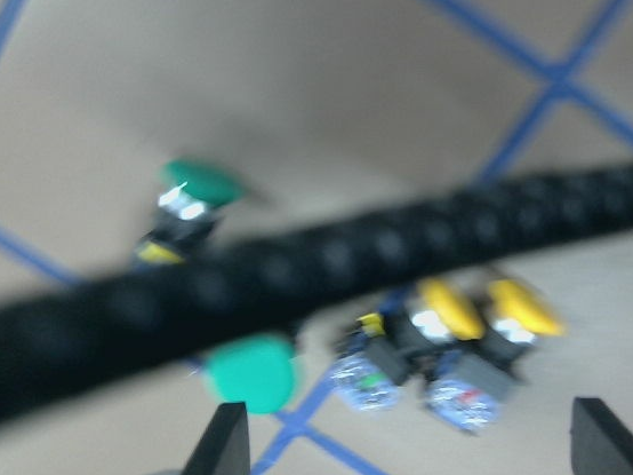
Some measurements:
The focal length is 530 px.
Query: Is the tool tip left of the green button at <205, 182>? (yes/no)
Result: no
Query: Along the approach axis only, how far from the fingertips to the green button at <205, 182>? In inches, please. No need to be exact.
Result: Approximately 3 inches.
